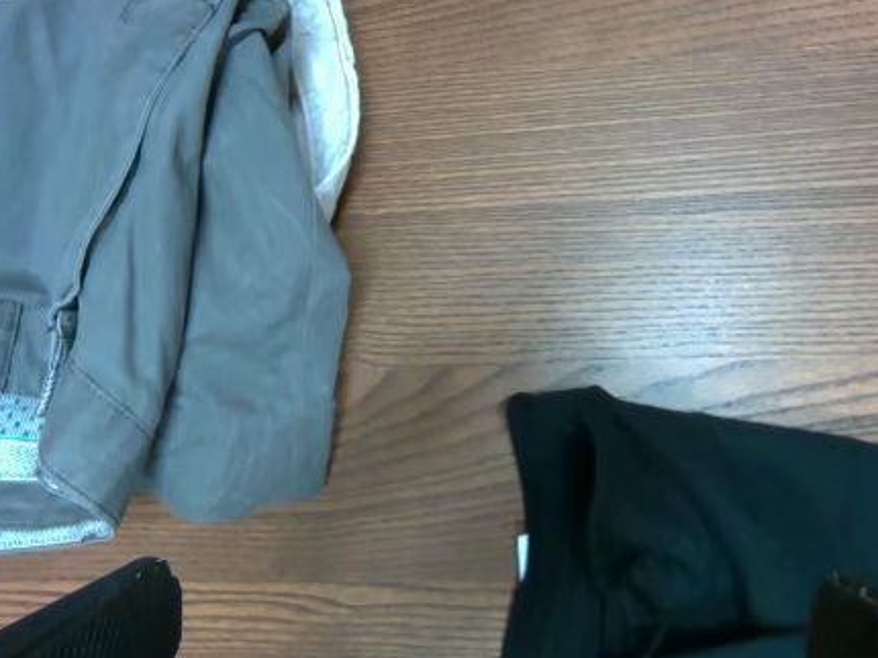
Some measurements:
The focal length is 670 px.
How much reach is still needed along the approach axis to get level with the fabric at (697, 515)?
20.2 cm
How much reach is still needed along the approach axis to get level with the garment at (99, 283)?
18.7 cm
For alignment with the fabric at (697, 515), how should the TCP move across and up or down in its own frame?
right 10.3 cm, then down 14.9 cm
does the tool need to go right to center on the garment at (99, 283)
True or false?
false
